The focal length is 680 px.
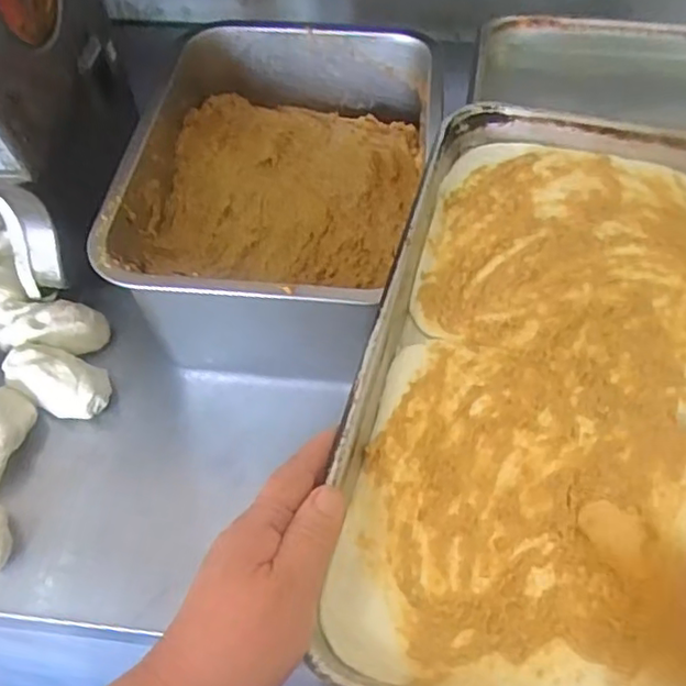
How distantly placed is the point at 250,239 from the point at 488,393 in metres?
0.33

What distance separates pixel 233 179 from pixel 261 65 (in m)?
0.15

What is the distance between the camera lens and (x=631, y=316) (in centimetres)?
41.1

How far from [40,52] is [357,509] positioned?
0.43 meters

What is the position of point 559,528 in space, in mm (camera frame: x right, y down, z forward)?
(107, 92, 338)

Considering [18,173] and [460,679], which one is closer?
[460,679]

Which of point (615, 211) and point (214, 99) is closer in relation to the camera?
point (615, 211)

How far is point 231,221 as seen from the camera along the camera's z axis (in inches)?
25.41

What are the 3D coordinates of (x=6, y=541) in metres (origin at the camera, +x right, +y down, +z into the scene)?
(-0.260, 0.153, 0.524)

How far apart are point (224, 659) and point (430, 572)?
0.11 m

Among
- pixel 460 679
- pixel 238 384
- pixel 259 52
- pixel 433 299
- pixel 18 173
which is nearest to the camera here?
pixel 460 679

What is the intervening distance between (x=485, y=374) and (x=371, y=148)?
36.9 cm

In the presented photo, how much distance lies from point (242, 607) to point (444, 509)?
0.388 ft

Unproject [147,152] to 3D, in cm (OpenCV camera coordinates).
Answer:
(-17.0, -16.6, 59.3)

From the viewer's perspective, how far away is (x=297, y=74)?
0.73m

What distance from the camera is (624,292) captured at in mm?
421

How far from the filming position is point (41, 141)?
53.7 cm

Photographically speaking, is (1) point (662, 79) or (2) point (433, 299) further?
(1) point (662, 79)

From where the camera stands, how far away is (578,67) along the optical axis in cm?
63.0

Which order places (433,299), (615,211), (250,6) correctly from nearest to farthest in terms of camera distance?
1. (433,299)
2. (615,211)
3. (250,6)

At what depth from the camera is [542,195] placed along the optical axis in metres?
0.47

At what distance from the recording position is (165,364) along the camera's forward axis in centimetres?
63.9

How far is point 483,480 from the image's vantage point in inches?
13.86
